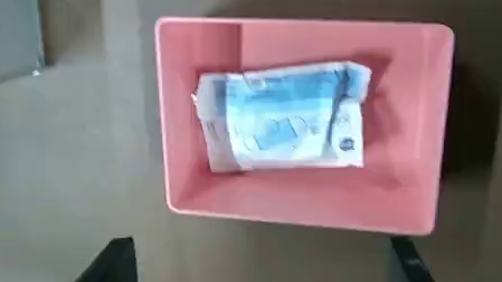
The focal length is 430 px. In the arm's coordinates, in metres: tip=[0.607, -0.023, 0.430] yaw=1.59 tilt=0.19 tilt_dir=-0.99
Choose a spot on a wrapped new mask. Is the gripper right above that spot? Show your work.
Wrapped new mask: pixel (286, 119)
Spot straight below the gripper: (335, 63)
Error right in the picture ≈ -0.062 m
Error up in the picture ≈ -0.073 m
Picture right, in the arm's axes = (cos(yaw), sin(yaw)) = (cos(1.59), sin(1.59)) = (-0.019, 1.000)
Picture up, in the arm's axes = (-sin(yaw), cos(yaw)) = (-1.000, -0.019)
Move = error right × picture right + error up × picture up = -0.062 × (-0.019, 1.000) + (-0.073) × (-1.000, -0.019) = (0.074, -0.061) m
New position = tip + move = (0.607, -0.023) + (0.074, -0.061) = (0.681, -0.084) m
Length of the move = √(0.074² + (-0.061)²) = 0.096 m
Lined up (within 0.02 m)? 0.096 ≥ 0.02, so no
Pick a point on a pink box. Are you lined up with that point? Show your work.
Pink box: pixel (297, 206)
Spot straight below the gripper: (335, 63)
Error right in the picture ≈ -0.042 m
Error up in the picture ≈ -0.175 m
Picture right, in the arm's axes = (cos(yaw), sin(yaw)) = (cos(1.59), sin(1.59)) = (-0.019, 1.000)
Picture up, in the arm's axes = (-sin(yaw), cos(yaw)) = (-1.000, -0.019)
Move = error right × picture right + error up × picture up = -0.042 × (-0.019, 1.000) + (-0.175) × (-1.000, -0.019) = (0.176, -0.039) m
New position = tip + move = (0.607, -0.023) + (0.176, -0.039) = (0.783, -0.062) m
Length of the move = √(0.176² + (-0.039)²) = 0.180 m
Lined up (within 0.02 m)? 0.180 ≥ 0.02, so no
